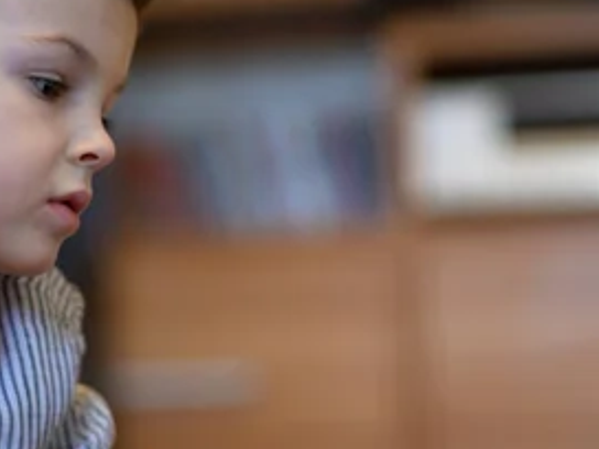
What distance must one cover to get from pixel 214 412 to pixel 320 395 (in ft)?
0.50

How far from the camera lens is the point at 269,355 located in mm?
2327

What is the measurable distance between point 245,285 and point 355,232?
175 millimetres

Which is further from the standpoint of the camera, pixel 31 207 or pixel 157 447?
pixel 157 447

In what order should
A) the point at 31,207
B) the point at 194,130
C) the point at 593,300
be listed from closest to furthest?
the point at 31,207
the point at 593,300
the point at 194,130

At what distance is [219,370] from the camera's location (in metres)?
2.33

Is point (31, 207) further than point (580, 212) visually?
No

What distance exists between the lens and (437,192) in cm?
235

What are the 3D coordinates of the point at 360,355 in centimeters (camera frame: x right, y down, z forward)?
(9, 18, 230)

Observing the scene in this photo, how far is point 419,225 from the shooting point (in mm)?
2284

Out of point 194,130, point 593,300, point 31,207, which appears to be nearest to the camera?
point 31,207

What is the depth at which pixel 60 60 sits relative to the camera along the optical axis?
0.80 metres

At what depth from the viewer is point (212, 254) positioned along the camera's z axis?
2.35m

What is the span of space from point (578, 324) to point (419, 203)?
0.28 m

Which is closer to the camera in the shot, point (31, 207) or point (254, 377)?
point (31, 207)

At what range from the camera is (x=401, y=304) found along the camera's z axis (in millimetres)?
2286

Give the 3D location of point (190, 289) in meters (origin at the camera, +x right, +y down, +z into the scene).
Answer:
(-0.16, 0.09, 2.34)

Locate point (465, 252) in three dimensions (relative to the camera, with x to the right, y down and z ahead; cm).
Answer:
(23, 4, 227)

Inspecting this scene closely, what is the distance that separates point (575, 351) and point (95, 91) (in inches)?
59.8

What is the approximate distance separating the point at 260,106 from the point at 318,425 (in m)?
0.64

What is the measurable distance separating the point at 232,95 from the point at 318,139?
0.24 meters

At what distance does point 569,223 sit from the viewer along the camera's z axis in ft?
7.40

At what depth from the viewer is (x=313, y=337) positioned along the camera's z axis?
7.59ft
